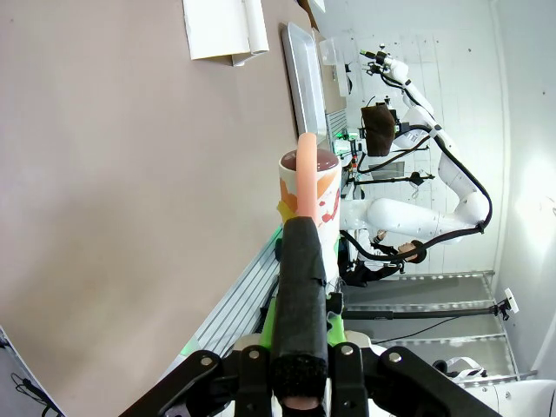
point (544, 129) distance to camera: 230.9 centimetres
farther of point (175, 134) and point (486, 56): point (486, 56)
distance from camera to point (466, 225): 94.5 centimetres
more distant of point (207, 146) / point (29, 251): point (207, 146)
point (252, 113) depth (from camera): 56.6 centimetres
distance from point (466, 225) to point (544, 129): 264.3 centimetres
